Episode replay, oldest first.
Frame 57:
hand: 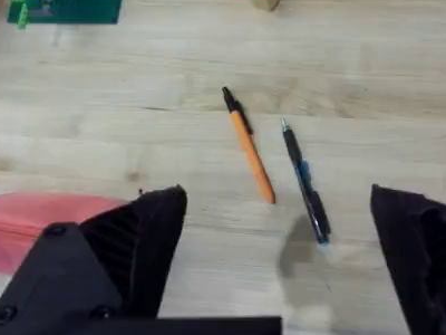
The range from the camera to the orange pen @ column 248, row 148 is 45 cm.
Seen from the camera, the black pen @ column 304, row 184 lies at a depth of 43 cm.
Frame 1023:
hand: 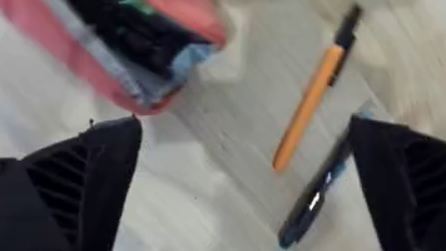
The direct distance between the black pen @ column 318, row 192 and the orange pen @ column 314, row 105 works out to 8 cm.
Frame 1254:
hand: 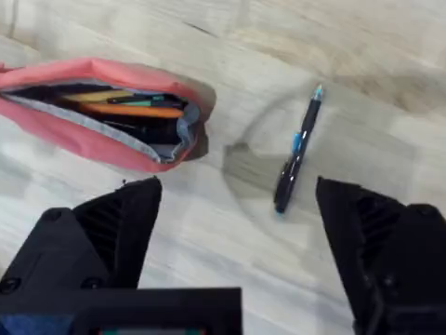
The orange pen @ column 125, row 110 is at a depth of 35 cm.
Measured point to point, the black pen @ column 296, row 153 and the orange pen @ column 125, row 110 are 18 cm apart.
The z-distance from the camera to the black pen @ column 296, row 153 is 36 cm.
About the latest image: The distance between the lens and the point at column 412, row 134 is 34 cm.
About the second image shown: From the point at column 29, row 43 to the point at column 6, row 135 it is 8 cm.
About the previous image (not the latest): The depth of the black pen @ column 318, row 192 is 38 cm.
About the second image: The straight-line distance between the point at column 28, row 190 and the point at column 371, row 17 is 29 cm.
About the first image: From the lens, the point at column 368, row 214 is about 41 cm away.
